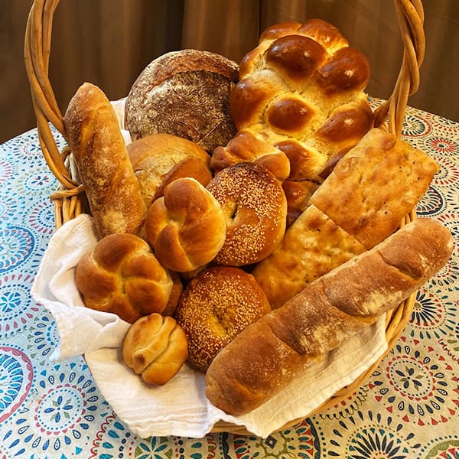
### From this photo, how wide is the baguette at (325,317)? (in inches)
3.0 in

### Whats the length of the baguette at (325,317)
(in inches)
13.4 in

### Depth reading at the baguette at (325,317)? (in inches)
34.5 in

